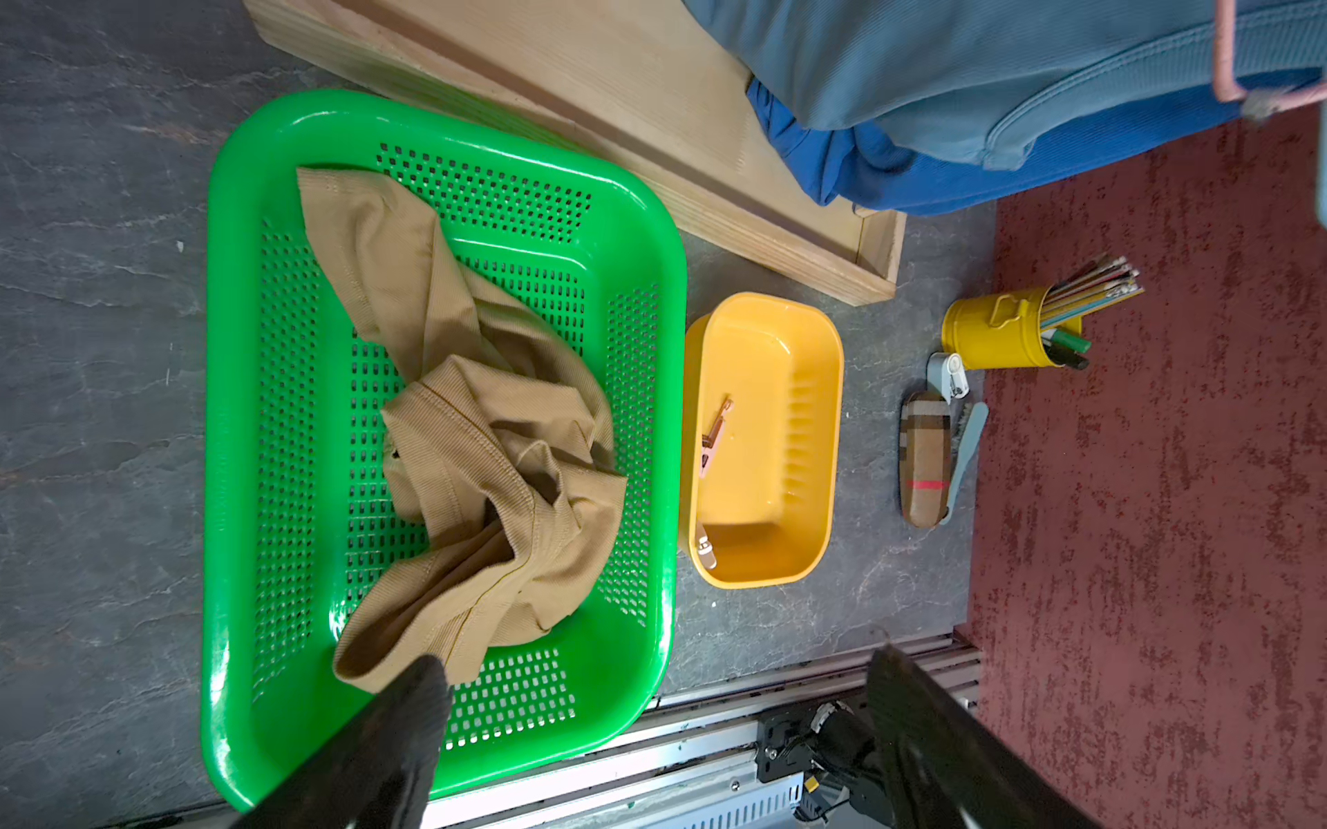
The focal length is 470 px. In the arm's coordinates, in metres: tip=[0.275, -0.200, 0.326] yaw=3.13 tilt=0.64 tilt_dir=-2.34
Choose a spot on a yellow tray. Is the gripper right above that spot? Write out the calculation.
Yellow tray: pixel (762, 349)
Where the gripper would land: (505, 499)
Gap right in the picture ≈ 0.280 m
Gap up in the picture ≈ 0.103 m
Picture right, in the arm's axes = (cos(yaw), sin(yaw)) = (cos(3.13), sin(3.13)) = (-1.000, 0.012)
Picture up, in the arm's axes = (-sin(yaw), cos(yaw)) = (-0.012, -1.000)
Move = gap right × picture right + gap up × picture up = 0.280 × (-1.000, 0.012) + 0.103 × (-0.012, -1.000) = (-0.281, -0.100) m
New position = tip + move = (0.275, -0.200) + (-0.281, -0.100) = (-0.006, -0.300) m
Length of the move = √((-0.281)² + (-0.100)²) = 0.298 m
Lined up (within 0.02 m)? 0.298 ≥ 0.02, so no
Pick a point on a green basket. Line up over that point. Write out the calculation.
Green basket: pixel (550, 220)
Where the gripper would land: (505, 499)
Gap right in the picture ≈ 0.046 m
Gap up in the picture ≈ 0.182 m
Picture right, in the arm's axes = (cos(yaw), sin(yaw)) = (cos(3.13), sin(3.13)) = (-1.000, 0.012)
Picture up, in the arm's axes = (-sin(yaw), cos(yaw)) = (-0.012, -1.000)
Move = gap right × picture right + gap up × picture up = 0.046 × (-1.000, 0.012) + 0.182 × (-0.012, -1.000) = (-0.048, -0.181) m
New position = tip + move = (0.275, -0.200) + (-0.048, -0.181) = (0.227, -0.381) m
Length of the move = √((-0.048)² + (-0.181)²) = 0.187 m
Lined up to begin with (within 0.02 m)? 0.187 ≥ 0.02, so no
